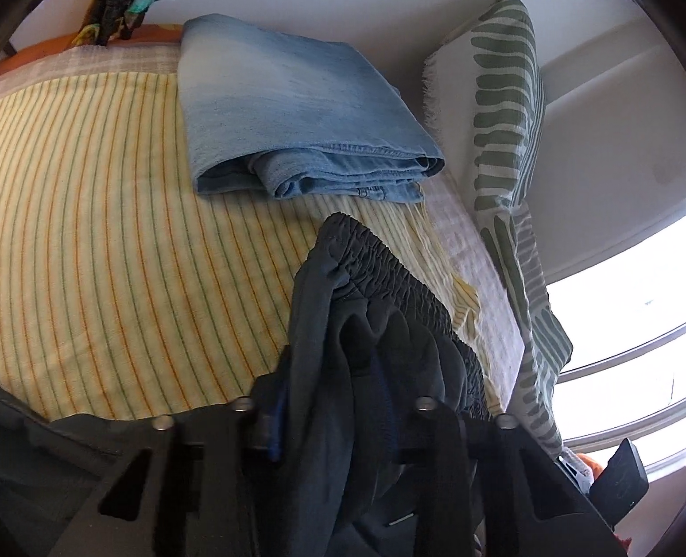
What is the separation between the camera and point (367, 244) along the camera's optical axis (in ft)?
0.584

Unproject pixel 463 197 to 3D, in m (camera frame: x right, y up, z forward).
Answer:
(0.226, 0.152, 0.465)

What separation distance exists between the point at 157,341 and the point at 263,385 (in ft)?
0.194

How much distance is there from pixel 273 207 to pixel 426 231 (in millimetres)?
187

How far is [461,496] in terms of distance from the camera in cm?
4.3

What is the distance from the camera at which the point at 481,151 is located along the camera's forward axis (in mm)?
441

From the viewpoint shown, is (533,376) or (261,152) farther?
(533,376)

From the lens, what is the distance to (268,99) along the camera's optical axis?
0.155 metres

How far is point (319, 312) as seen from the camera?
124 millimetres

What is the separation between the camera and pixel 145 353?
0.097 meters

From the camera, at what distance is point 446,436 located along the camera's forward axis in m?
0.065

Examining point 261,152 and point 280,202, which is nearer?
point 261,152

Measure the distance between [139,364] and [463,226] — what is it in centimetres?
43.1

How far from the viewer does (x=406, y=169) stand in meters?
0.246

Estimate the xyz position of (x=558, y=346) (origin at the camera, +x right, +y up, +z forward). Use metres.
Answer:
(0.803, -0.250, 0.760)

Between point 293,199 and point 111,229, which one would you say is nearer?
point 111,229

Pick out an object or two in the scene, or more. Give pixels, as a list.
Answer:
- pants (363, 307)

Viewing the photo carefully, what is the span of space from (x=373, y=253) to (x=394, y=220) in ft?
0.294
